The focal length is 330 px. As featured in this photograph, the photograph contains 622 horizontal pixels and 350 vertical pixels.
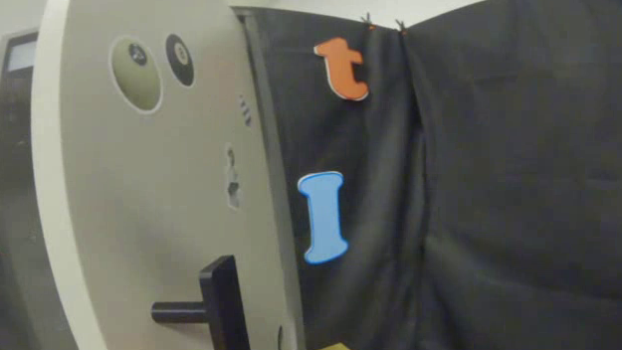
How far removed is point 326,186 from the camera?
1079 mm

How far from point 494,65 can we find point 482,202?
1.781 feet

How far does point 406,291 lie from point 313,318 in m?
0.424

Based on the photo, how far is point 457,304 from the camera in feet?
3.512

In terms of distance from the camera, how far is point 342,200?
1107 millimetres

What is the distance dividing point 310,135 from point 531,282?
92.3 cm

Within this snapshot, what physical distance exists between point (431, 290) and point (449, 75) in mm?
955

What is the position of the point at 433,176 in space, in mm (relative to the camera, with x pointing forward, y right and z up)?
(1192, 467, 12)

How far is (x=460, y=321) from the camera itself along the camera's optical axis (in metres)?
1.051

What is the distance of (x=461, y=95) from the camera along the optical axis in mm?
1057

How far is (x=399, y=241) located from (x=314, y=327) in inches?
19.20

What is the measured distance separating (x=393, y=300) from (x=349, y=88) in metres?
0.936

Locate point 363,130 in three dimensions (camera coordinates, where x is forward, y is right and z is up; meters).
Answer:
(1.171, 0.192, 0.188)

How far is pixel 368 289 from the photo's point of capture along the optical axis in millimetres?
1120

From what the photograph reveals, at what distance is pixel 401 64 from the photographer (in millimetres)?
1259

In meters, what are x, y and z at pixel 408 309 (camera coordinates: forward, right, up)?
(1.211, 0.429, -0.614)

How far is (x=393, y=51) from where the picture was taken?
1.250 meters

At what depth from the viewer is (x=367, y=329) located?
3.675 ft
